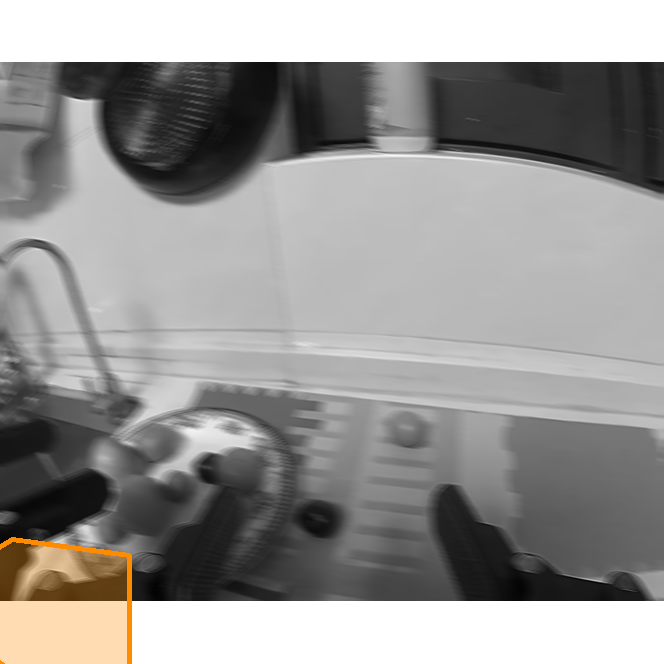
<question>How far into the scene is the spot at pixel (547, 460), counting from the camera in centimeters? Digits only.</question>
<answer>27.6</answer>
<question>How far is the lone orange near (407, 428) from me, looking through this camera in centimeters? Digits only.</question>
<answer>30.5</answer>
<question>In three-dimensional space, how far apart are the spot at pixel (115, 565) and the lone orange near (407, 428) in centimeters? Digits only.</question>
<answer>27.2</answer>
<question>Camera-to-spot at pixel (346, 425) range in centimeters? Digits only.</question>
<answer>34.5</answer>
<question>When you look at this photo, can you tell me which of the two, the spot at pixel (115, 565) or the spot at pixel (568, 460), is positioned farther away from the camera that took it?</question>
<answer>spot at pixel (568, 460)</answer>
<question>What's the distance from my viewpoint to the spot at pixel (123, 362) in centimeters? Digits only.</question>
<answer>48.5</answer>
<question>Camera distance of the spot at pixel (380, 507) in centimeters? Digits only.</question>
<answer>25.7</answer>
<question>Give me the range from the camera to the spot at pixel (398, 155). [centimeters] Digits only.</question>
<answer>29.6</answer>
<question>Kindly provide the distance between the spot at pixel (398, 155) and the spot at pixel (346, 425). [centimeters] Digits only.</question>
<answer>25.8</answer>
